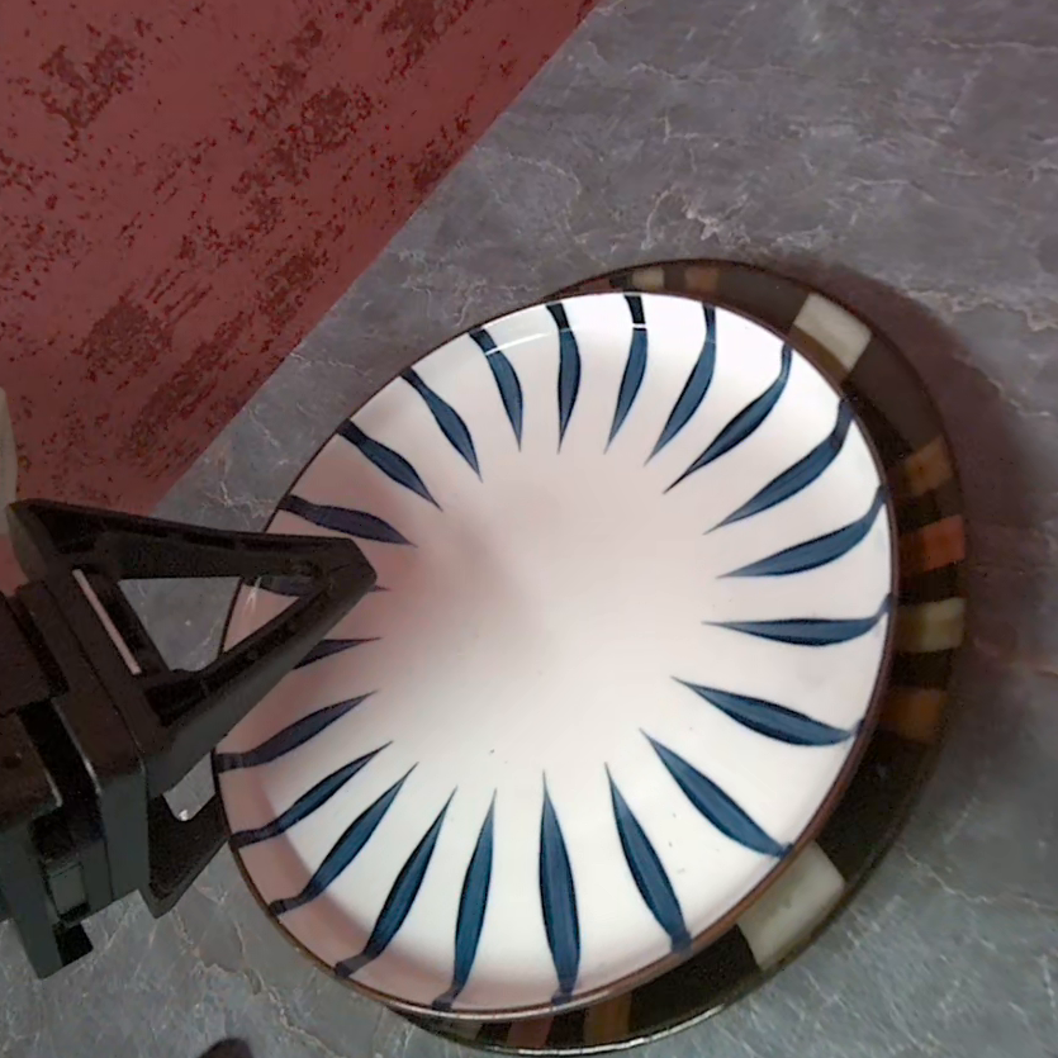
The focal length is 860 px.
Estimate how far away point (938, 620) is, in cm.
19.9
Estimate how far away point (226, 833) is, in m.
0.25
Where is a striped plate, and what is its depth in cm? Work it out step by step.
Position in the image: (523, 784)
Edges: (481, 1017), (647, 295)
Span in pixels = √((647 − 481)² + (1017 − 295)²) = 741 px
Actual span ≈ 19.6 cm
Distance from the camera = focal length × actual span ÷ span in pixels = 860 × 19.6 ÷ 741 = 22.7 cm
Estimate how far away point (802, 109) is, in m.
0.32
